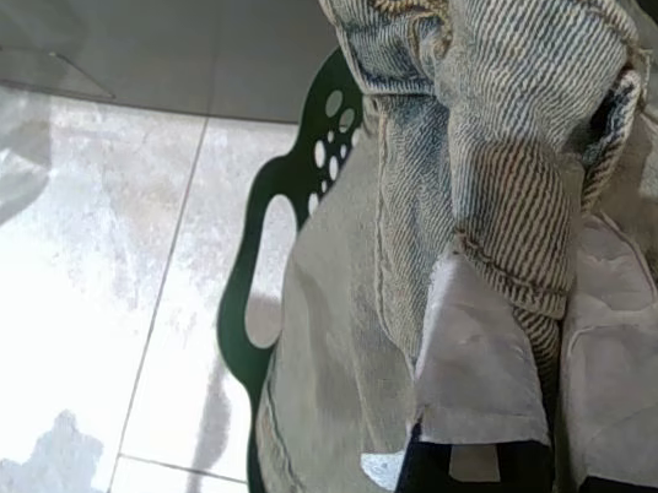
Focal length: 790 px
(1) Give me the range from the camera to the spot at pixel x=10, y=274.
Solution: 900 millimeters
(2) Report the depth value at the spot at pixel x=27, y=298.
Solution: 890 millimeters
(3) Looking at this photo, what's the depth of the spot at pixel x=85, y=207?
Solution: 904 millimeters
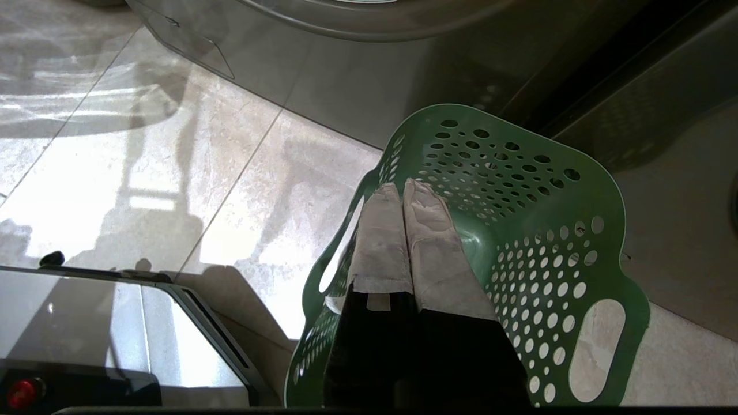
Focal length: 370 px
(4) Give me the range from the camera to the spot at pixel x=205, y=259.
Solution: 658 millimeters
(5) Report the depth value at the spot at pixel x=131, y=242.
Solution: 654 millimeters
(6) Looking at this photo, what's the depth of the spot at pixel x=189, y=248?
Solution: 660 millimeters
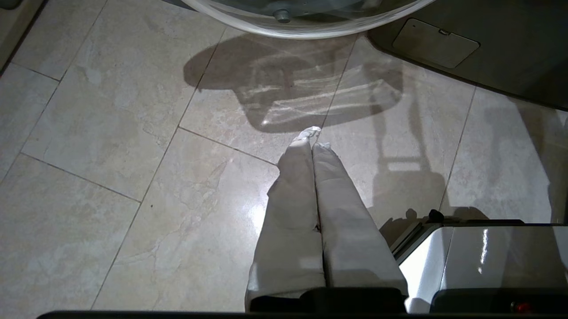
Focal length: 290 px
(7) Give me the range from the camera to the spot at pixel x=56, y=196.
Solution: 698 millimeters
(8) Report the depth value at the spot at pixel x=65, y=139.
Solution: 719 millimeters
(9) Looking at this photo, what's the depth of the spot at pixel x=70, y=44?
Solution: 760 millimeters
